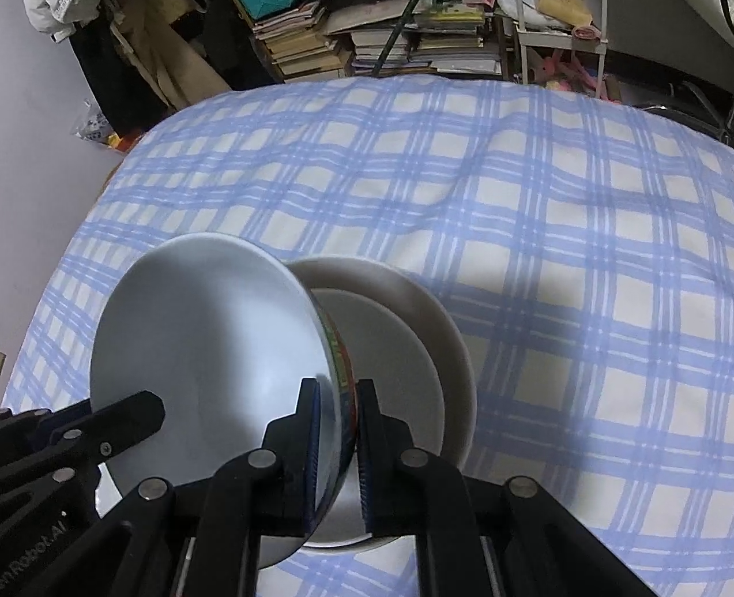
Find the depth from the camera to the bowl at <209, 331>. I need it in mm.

It's about 138 mm away.

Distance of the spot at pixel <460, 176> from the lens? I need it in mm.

Its depth is about 240 mm.

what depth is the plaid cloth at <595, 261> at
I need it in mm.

About 186 mm.

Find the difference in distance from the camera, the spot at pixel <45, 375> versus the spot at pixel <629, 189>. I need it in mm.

By about 92 mm.

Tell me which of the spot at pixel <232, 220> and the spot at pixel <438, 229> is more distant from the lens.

I think the spot at pixel <232, 220>.

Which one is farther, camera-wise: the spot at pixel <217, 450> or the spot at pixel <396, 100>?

The spot at pixel <396, 100> is farther.

